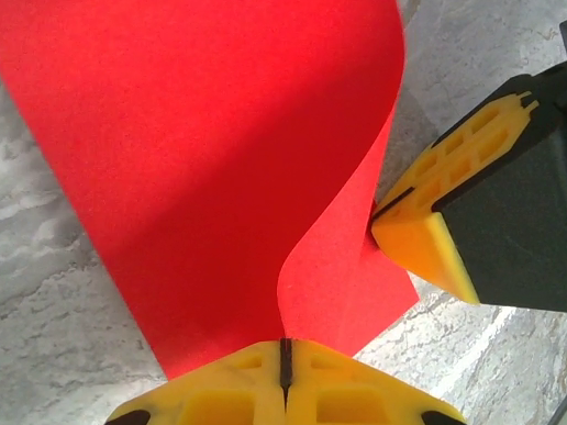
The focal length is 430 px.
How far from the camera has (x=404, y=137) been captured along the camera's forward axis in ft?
0.556

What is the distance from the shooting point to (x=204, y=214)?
13.4cm

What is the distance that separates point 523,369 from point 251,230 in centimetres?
15.0

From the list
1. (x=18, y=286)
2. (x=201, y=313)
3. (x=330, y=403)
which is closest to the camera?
(x=330, y=403)

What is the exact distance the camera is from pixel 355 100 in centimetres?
15.9

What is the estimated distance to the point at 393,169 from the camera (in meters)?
0.167

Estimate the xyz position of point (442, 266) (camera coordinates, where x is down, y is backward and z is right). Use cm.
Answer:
(1.6, -13.0, 4.8)

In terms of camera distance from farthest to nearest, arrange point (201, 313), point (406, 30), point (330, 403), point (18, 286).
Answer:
point (406, 30) → point (201, 313) → point (18, 286) → point (330, 403)

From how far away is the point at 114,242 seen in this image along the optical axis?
0.122m

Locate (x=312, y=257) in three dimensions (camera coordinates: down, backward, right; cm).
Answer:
(1.6, -15.0, 1.0)

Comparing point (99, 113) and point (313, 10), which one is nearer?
point (99, 113)

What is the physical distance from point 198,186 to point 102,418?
0.072 metres

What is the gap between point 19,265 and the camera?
0.112 metres

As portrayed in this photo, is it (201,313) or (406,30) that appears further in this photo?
(406,30)

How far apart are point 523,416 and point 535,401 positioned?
1.0cm

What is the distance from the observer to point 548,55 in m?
0.210

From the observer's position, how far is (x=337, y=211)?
15.3 cm

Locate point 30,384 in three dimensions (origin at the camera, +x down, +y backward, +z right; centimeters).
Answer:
(4.6, -11.3, -6.7)

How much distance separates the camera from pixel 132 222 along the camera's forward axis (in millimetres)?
124

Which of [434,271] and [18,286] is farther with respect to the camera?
[434,271]

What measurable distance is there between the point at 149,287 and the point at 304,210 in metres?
0.057

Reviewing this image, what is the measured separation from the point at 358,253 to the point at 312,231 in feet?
0.063

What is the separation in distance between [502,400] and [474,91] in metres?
0.138
